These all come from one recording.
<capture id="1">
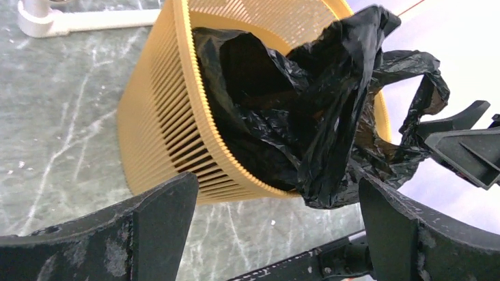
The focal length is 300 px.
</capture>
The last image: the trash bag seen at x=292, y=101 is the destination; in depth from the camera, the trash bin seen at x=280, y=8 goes closer
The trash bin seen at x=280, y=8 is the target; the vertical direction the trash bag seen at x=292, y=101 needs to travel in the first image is up.
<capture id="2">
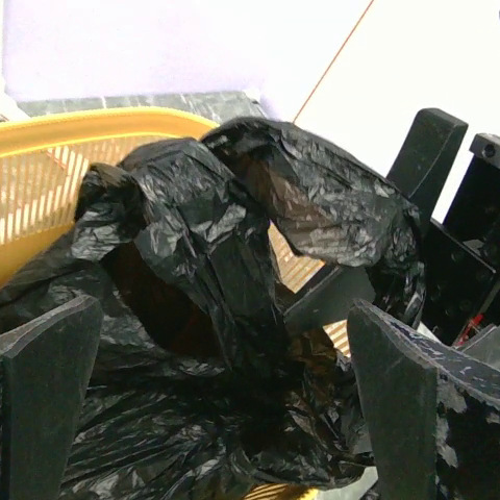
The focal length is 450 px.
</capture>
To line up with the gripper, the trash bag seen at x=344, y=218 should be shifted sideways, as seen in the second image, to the left.
